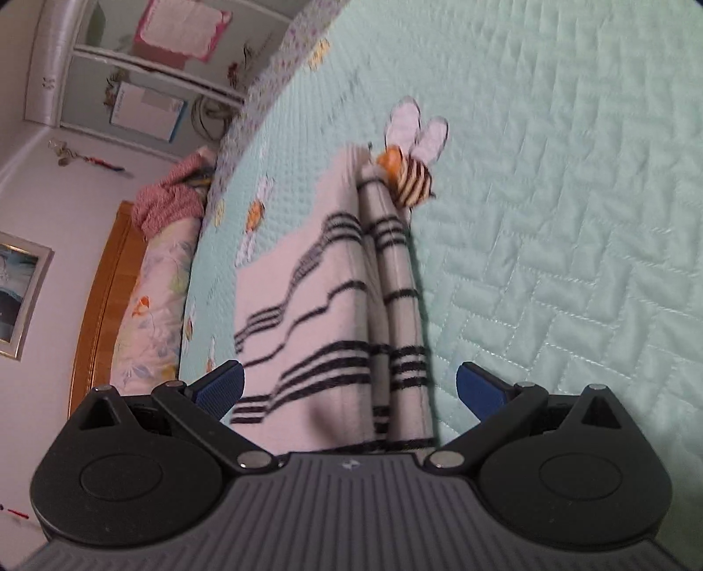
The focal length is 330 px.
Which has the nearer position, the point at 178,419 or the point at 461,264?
the point at 178,419

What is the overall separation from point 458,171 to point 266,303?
8.17 inches

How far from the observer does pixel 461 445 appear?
0.062 m

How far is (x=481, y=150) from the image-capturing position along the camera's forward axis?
18.6cm

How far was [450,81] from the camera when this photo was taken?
222 mm

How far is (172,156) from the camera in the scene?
237.9cm

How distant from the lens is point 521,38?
0.537ft

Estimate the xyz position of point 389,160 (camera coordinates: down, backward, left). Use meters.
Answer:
(-0.109, -0.266, -0.031)

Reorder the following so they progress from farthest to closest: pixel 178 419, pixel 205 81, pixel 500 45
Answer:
pixel 205 81 → pixel 500 45 → pixel 178 419

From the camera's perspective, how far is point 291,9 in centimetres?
157.8

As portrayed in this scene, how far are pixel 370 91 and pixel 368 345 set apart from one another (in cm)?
30.4

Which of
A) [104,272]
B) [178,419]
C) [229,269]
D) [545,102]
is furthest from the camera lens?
[104,272]

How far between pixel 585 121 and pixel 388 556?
196 millimetres

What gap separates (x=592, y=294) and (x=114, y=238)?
219.5 cm

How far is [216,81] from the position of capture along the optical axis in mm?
1932

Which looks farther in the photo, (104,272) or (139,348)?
(104,272)

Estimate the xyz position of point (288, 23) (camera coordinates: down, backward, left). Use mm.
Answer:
(-1790, -1662, 440)

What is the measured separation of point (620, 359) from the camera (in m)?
0.098

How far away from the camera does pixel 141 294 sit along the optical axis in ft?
3.659

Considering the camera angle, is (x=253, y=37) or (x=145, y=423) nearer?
(x=145, y=423)

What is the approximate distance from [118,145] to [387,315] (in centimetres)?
301.8

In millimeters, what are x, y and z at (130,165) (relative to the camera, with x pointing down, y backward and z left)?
(-993, -2078, 1808)

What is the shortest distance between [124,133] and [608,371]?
3132 mm
